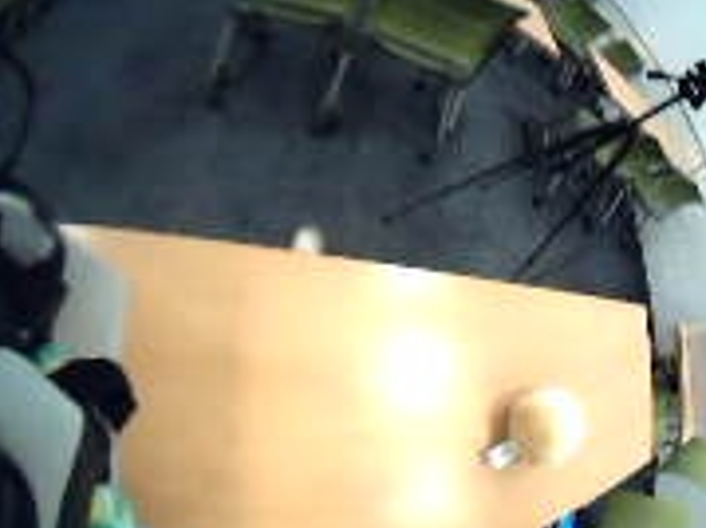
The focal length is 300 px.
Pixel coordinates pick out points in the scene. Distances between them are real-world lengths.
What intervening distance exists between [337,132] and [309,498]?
4.669 ft

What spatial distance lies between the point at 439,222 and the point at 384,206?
27.5 centimetres

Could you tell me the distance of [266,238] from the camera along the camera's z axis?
3.754ft

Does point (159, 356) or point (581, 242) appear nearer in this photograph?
point (159, 356)

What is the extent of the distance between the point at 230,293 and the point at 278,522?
280 millimetres

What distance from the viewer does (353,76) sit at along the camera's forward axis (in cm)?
155.2

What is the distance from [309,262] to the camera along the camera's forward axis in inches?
15.09

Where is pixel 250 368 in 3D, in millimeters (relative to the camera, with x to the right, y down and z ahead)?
(-122, 115, 327)

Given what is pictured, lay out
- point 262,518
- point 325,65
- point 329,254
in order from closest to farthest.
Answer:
point 262,518 → point 329,254 → point 325,65

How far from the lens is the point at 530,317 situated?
17.66 inches

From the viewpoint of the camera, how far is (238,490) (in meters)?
0.275

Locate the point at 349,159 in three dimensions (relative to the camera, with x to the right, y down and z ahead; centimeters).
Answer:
(-2.8, -47.5, 135.6)

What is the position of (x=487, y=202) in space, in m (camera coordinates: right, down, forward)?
(0.700, -0.351, 1.500)

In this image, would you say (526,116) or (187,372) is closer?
(187,372)

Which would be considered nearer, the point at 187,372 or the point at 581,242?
the point at 187,372

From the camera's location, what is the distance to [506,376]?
40.0cm

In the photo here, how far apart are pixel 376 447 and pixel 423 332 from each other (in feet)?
0.545

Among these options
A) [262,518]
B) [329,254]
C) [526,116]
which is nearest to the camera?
[262,518]

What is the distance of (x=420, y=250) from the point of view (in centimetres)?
129.0

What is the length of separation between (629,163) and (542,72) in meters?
1.800

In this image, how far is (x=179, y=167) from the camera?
114.8 cm

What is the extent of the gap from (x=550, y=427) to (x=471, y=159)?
5.126 ft

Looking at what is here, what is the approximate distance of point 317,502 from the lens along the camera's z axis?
288 millimetres
